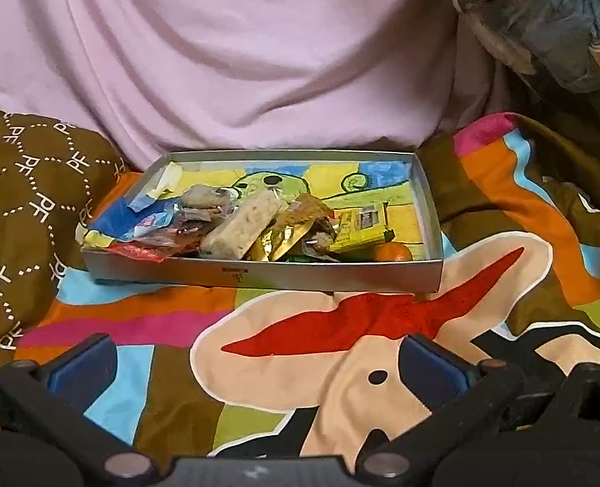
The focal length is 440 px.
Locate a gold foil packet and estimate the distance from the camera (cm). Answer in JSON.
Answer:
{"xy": [291, 231], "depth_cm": 41.5}

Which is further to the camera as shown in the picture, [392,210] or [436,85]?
[436,85]

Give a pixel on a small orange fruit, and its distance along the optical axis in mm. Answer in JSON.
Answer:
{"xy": [395, 253], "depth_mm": 377}

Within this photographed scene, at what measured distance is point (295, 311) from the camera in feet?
1.217

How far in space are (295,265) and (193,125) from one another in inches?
12.50

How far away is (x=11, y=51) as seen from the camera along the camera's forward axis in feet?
1.729

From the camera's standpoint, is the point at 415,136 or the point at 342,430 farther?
the point at 415,136

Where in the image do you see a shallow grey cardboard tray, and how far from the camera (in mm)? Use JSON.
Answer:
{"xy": [267, 274], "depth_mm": 381}

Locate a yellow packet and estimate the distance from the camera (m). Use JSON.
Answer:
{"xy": [365, 228], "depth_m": 0.407}

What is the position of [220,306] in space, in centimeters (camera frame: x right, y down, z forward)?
(-6.9, 5.6, 38.1)

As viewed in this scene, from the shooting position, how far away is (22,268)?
1.228 feet

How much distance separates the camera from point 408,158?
55.9 centimetres

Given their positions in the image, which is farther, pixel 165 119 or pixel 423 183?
pixel 165 119

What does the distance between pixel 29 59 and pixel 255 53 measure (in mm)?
354

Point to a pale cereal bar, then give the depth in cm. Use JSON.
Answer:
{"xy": [243, 223], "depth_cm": 41.4}

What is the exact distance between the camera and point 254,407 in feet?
1.035

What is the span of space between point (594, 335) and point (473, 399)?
0.237 metres

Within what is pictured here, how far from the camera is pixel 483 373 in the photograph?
9.0cm

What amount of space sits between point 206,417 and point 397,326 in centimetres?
16.5

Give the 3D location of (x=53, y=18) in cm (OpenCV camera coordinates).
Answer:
(-35.4, -33.1, 50.8)

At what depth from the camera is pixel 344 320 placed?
35.7cm

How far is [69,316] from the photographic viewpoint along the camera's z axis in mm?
376
